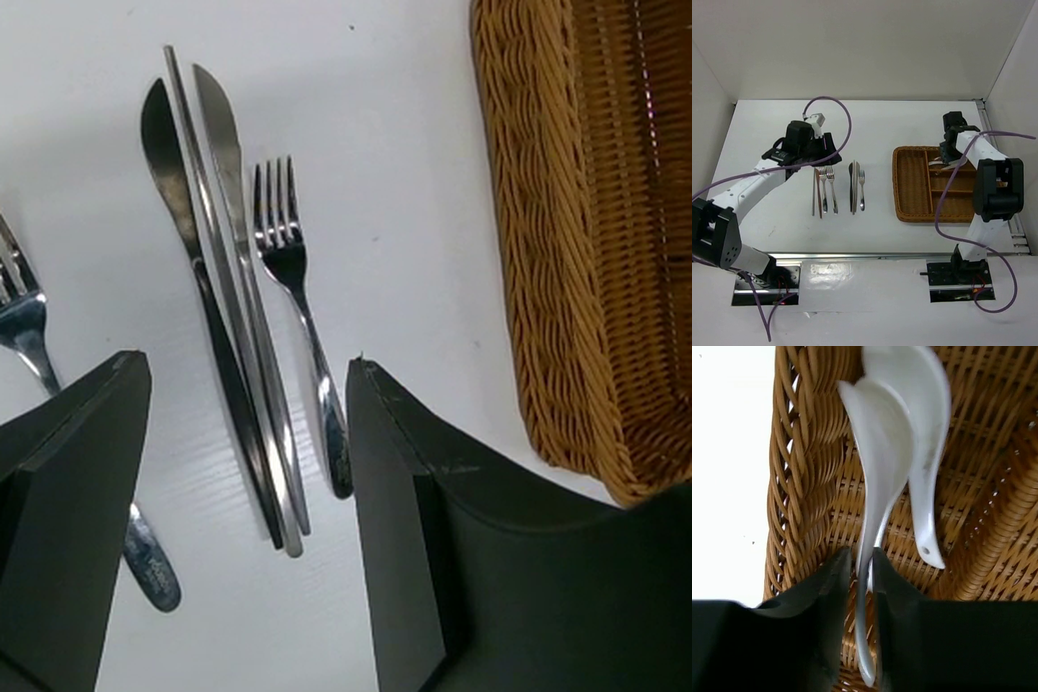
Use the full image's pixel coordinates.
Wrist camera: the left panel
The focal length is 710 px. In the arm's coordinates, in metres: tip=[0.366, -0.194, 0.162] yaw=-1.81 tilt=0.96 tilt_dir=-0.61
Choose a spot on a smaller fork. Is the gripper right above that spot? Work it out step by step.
Smaller fork: at (292, 269)
Spot straight below the gripper: (88, 327)
Offset right in the picture ≈ 0.091 m
Offset up in the picture ≈ 0.025 m
Picture right, in the arm's axes = (cos(yaw), sin(yaw)) = (cos(-1.81), sin(-1.81)) = (-0.237, -0.972)
Picture up, in the arm's axes = (-sin(yaw), cos(yaw)) = (0.972, -0.237)
Move = offset right × picture right + offset up × picture up = 0.091 × (-0.237, -0.972) + 0.025 × (0.972, -0.237) = (0.003, -0.094) m
Goal = tip + move = (0.366, -0.194) + (0.003, -0.094) = (0.369, -0.288) m
Length of the move = √(0.003² + (-0.094)²) = 0.094 m
Lined up (within 0.02 m)? 0.094 ≥ 0.02, so no
